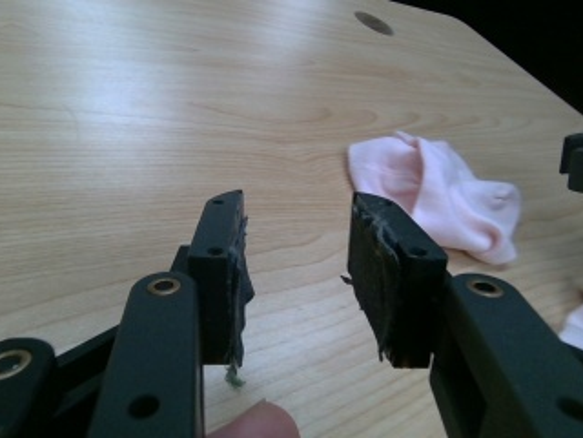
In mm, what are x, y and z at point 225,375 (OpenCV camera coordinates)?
(-21, 49, 124)

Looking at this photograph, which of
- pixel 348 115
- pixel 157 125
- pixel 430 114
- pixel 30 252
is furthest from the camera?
pixel 430 114

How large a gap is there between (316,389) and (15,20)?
0.754ft

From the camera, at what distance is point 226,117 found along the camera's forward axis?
21.4 centimetres

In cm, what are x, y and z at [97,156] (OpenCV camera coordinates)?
(-8.1, -2.6, 15.9)

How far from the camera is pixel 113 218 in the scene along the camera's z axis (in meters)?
0.143

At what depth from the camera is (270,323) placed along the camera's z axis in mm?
143

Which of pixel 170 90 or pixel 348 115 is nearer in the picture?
pixel 170 90

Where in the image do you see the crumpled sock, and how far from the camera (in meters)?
[436,192], 0.213 meters

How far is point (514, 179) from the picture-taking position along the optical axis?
313mm

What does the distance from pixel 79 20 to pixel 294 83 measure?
13.7cm

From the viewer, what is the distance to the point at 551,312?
0.218 m

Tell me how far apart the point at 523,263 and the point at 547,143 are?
0.223 metres

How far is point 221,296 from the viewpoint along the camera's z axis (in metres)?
0.077

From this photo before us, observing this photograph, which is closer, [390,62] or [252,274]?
[252,274]

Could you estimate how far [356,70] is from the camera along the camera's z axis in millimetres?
332

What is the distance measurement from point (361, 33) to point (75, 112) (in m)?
0.317

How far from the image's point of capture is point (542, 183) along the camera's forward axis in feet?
1.088
